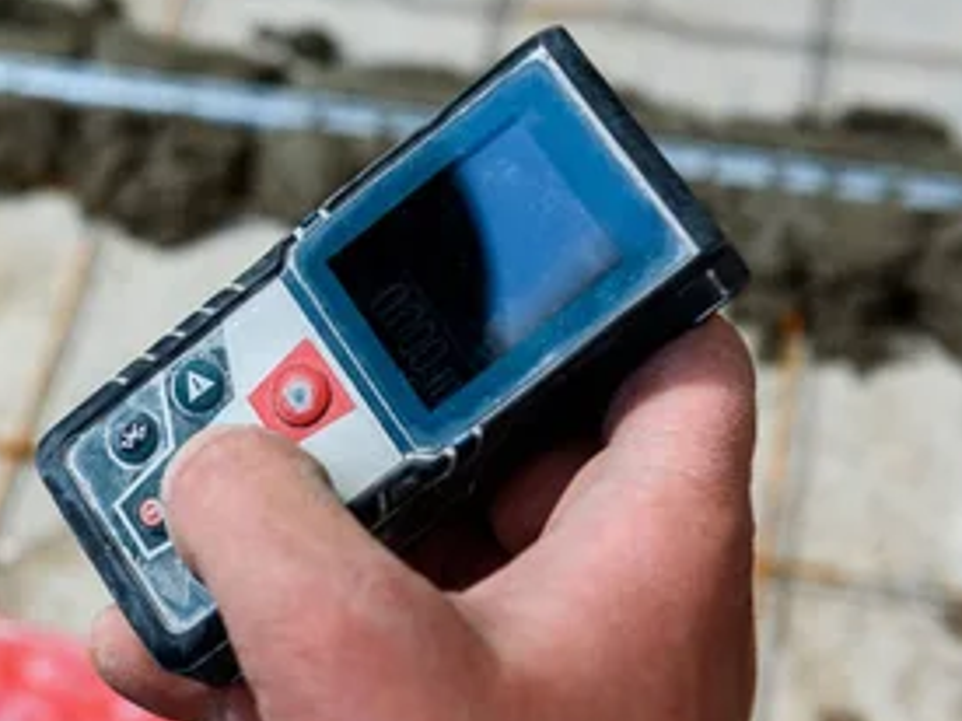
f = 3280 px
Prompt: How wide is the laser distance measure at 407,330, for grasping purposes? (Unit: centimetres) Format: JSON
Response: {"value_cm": 4.9}

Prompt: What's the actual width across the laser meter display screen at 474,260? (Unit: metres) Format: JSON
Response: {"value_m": 0.028}

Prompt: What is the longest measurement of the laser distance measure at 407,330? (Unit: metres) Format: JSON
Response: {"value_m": 0.107}

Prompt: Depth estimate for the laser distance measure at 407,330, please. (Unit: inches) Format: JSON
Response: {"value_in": 19.9}

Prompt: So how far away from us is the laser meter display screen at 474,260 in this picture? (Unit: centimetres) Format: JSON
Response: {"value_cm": 50.1}

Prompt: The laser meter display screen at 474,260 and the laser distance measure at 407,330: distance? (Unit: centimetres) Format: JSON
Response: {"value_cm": 1.5}

